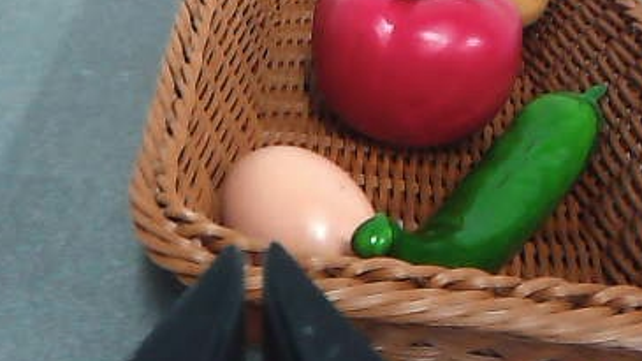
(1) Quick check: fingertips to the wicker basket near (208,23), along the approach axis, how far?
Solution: 7.1 in.
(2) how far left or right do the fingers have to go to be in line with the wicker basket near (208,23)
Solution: Left 0.7 in.
